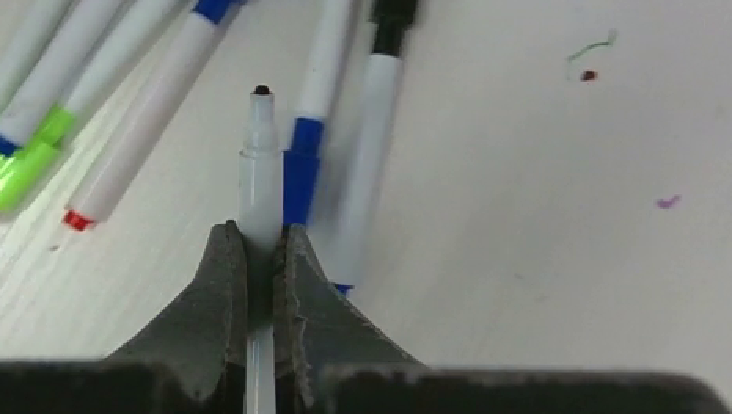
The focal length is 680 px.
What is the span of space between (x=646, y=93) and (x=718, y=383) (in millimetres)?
89

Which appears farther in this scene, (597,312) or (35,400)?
(597,312)

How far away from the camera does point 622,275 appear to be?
215 mm

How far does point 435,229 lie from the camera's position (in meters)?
0.21

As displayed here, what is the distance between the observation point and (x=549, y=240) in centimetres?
21.1

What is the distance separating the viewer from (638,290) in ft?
0.71

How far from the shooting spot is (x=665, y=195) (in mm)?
216

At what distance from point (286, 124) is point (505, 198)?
0.07 m

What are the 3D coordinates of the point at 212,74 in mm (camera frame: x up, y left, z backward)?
(39, 45, -196)

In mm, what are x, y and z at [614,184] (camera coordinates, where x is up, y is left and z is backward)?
(7, -73, -213)

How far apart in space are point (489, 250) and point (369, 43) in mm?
71

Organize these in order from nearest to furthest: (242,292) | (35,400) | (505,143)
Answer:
(35,400), (242,292), (505,143)

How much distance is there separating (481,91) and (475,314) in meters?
0.07

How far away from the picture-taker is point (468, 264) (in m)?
0.21

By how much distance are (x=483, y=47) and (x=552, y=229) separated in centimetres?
5.8

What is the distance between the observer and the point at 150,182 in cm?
19.5

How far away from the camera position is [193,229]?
0.646ft

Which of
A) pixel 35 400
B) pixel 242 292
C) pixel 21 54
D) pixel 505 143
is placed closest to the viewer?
pixel 35 400

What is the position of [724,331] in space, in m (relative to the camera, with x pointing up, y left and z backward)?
(-0.036, -0.105, -0.220)

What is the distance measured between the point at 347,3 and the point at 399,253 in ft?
0.25

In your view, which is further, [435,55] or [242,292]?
[435,55]

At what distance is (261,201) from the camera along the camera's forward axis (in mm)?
127

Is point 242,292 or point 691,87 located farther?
point 691,87
